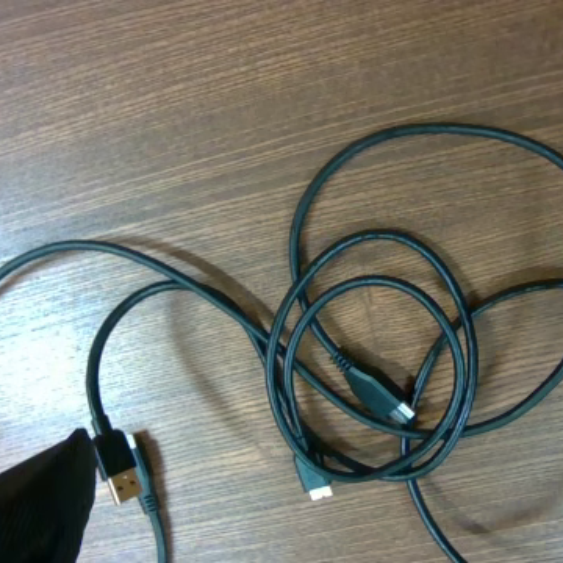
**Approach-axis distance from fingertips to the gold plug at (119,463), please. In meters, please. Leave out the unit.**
0.134

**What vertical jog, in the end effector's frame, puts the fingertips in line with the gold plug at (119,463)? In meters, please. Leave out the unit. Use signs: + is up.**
-0.132

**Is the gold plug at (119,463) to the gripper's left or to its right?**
left

